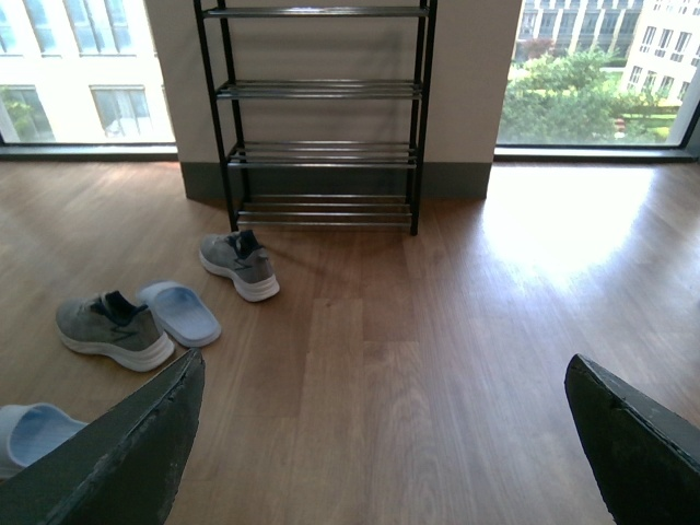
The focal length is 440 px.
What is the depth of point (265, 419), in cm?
69.0
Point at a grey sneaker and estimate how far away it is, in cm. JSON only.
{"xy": [101, 325], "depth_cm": 74.9}
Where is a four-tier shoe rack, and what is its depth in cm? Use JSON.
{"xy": [232, 90], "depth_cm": 112.0}
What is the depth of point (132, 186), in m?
1.41
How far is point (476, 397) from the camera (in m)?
0.72
